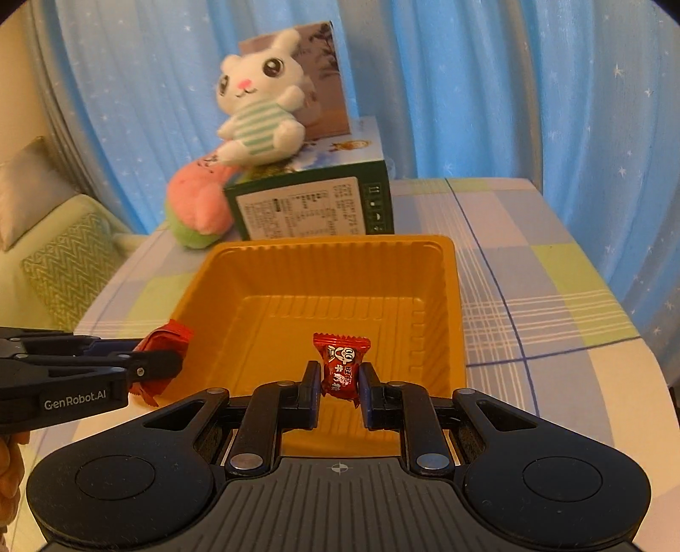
(1) the depth at point (354, 321)? Round it.
Solution: 33 cm
(2) the depth at point (607, 361)? Round it.
Solution: 23 cm
(3) the depth at point (375, 230)? Round it.
Solution: 39 cm
